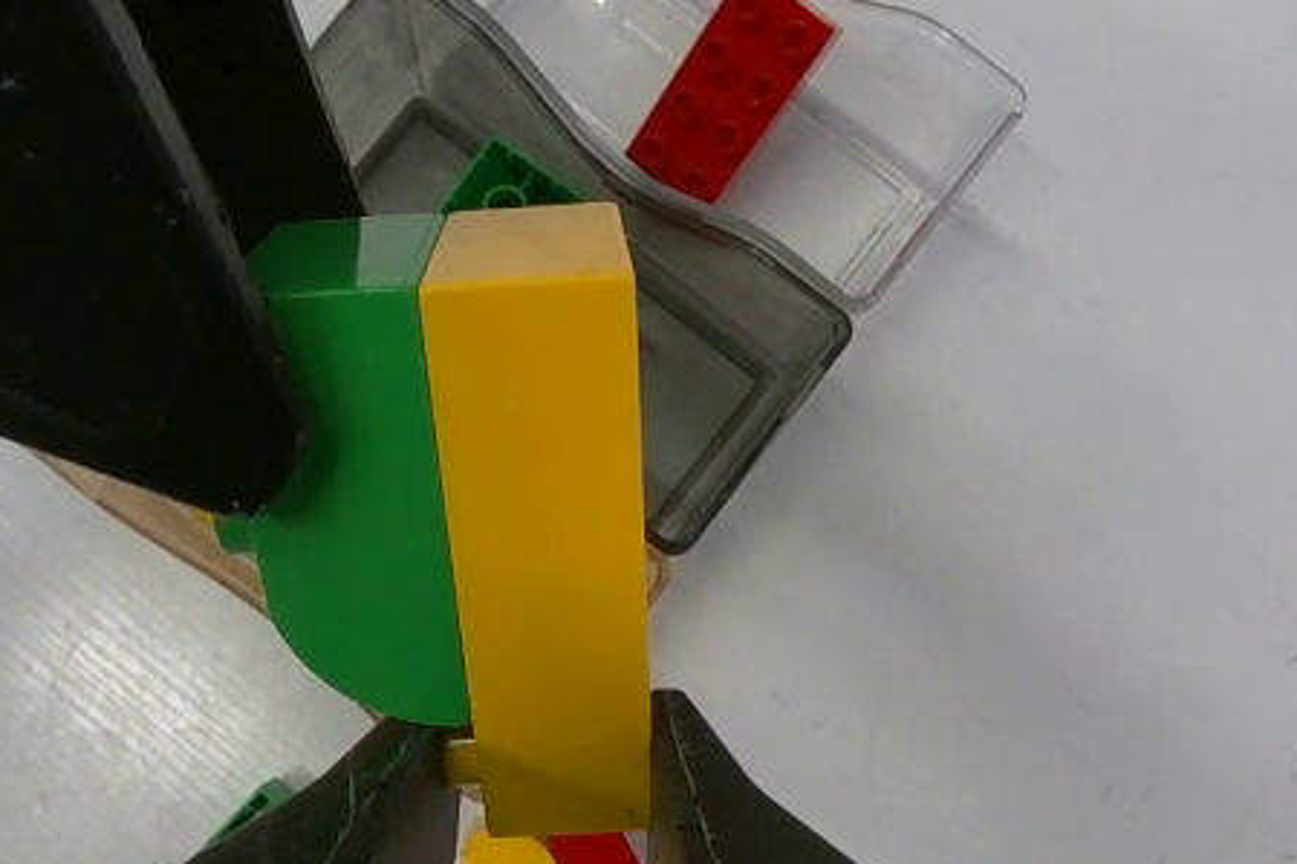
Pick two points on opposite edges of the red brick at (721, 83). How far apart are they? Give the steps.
Real size ≈ 3.1 cm
Opposite edges: (686, 59), (775, 119)
Apparent size = √((775 - 686)² + (119 - 59)²) = 107 px
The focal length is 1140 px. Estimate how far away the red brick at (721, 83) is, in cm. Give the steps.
Depth = focal length × real size / apparent size = 1140 × 3.1 / 107 = 33.0 cm
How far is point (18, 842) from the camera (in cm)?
35.0
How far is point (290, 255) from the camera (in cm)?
11.2
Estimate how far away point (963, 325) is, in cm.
36.9
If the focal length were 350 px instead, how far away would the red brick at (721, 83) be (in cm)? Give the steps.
Depth = focal length × real size / apparent size = 350 × 3.1 / 107 = 10.1 cm
